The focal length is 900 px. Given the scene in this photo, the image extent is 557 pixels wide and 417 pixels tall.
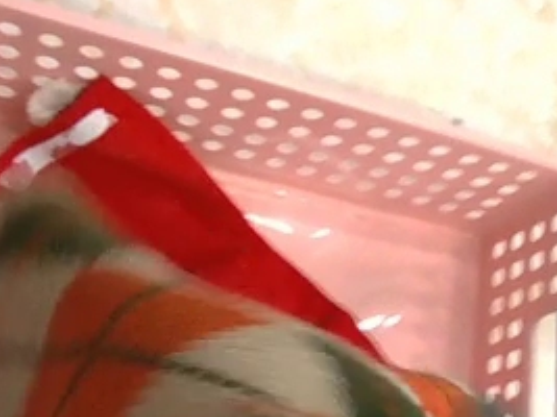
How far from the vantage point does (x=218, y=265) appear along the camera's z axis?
401 millimetres

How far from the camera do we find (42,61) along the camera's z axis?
368mm

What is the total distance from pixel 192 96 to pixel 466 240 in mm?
165

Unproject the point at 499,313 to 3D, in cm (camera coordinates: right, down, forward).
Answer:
(10.8, 5.1, 42.7)

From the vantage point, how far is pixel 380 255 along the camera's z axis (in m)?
0.444

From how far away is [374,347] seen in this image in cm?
41.9

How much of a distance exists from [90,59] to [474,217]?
196 millimetres

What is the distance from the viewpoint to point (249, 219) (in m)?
0.412

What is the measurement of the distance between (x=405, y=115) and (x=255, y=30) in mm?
122

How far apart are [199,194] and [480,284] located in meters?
0.151

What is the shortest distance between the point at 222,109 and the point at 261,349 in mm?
251

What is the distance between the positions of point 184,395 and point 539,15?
0.447m

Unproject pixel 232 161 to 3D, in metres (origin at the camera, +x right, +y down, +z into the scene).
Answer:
(-0.020, -0.021, 0.422)

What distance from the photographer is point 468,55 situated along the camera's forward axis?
507mm

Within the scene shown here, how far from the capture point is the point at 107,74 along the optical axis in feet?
1.218

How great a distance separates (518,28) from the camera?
0.525 meters

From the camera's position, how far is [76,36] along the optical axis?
0.352 meters

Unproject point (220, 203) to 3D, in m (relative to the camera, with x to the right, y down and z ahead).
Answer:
(-0.025, -0.001, 0.402)
